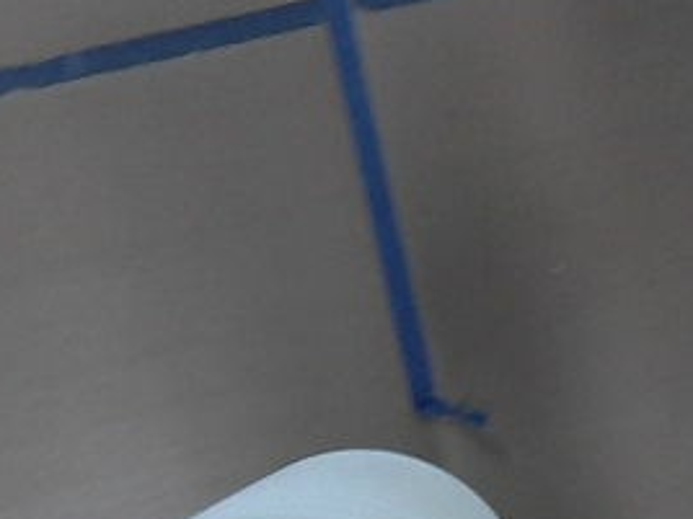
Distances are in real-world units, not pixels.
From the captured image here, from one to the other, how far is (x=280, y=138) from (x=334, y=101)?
0.080ft

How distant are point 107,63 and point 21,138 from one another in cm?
4.1

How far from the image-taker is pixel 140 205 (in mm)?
457

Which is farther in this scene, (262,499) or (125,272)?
(125,272)

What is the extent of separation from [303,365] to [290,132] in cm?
8.7

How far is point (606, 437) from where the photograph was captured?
449 millimetres

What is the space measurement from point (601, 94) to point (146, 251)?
0.181 meters

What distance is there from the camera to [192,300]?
0.455 metres

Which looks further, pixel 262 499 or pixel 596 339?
pixel 596 339

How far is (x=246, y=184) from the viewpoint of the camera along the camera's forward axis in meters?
0.457

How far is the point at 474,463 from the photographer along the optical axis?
44.9 cm

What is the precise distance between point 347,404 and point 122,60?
151 mm

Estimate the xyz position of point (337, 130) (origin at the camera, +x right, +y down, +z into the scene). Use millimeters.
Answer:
(-3, -48, 458)

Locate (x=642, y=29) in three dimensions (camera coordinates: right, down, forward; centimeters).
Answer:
(11.3, -8.8, 45.8)

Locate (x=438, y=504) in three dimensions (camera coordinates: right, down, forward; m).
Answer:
(0.016, 0.044, 0.213)

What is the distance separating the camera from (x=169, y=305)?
45.5 centimetres

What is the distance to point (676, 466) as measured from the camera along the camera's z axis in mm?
448

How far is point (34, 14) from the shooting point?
1.516 feet

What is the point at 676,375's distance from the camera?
45.0 centimetres

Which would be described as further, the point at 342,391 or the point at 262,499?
the point at 342,391
